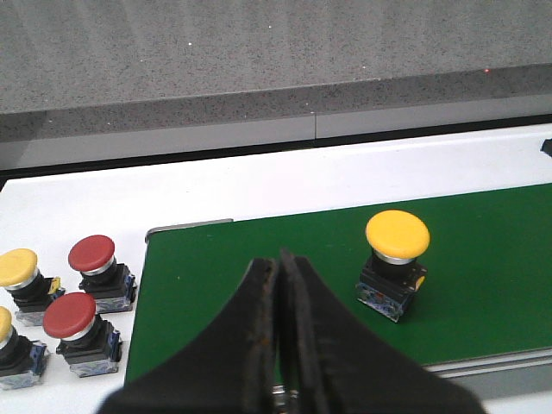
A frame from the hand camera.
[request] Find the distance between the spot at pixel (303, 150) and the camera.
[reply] It's 56.6 centimeters away.
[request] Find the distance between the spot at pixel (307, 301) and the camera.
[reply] It's 9.0 centimeters away.
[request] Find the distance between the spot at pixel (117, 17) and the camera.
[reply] It's 70.8 centimeters away.
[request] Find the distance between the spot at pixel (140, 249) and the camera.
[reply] It's 45.5 centimeters away.
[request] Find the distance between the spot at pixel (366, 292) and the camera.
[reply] It's 30.3 centimeters away.
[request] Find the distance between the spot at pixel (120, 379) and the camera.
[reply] It's 35.1 centimeters away.
